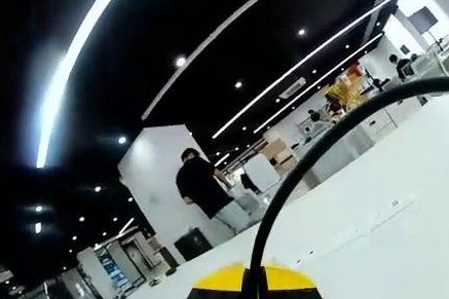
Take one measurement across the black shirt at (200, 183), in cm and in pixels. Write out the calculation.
Physical span ≈ 68.1 cm
Opposite edges: (182, 165), (223, 207)
Span in pixels = √((223 - 182)² + (207 - 165)²) = 59 px
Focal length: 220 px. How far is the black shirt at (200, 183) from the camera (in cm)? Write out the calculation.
Distance = focal length · physical span / span in pixels = 220 · 68.1 / 59 = 253.9 cm
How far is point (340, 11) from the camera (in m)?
3.637
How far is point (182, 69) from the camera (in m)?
2.477
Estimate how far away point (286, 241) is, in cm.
58.5
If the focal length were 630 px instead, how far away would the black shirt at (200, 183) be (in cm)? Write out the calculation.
Distance = focal length · physical span / span in pixels = 630 · 68.1 / 59 = 727.2 cm
